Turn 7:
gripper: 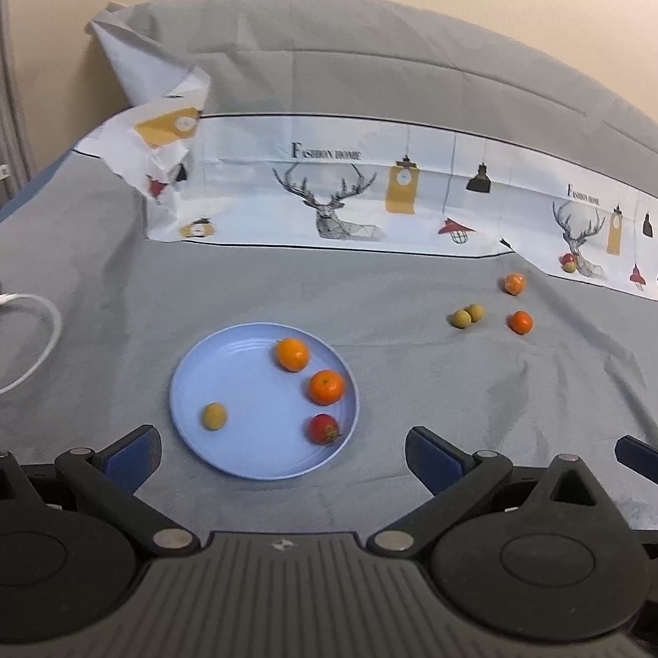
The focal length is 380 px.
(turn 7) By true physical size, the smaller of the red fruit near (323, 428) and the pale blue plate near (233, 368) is the red fruit.
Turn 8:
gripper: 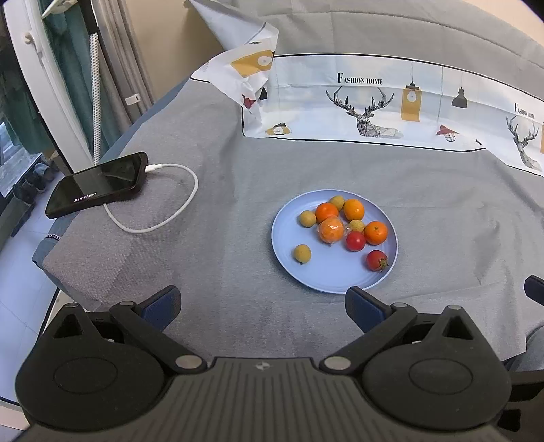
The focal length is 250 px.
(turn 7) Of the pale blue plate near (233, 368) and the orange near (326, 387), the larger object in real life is the pale blue plate.
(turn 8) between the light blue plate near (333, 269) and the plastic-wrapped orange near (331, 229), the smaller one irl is the plastic-wrapped orange.
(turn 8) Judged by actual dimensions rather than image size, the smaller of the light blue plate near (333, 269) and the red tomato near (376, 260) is the red tomato.
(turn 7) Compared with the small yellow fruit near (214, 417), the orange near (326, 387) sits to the right in the photo.
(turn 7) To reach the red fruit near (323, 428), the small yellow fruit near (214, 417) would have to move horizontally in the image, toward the right.
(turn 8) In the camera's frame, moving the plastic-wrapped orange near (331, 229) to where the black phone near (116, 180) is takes 28.1 cm to the left, 6.0 cm up and 9.7 cm back.
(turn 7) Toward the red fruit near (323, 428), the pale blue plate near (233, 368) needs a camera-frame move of 9.6 cm to the right, 5.4 cm down and 6.3 cm back.
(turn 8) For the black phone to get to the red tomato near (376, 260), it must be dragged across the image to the right.
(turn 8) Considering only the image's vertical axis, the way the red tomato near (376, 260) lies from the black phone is down.
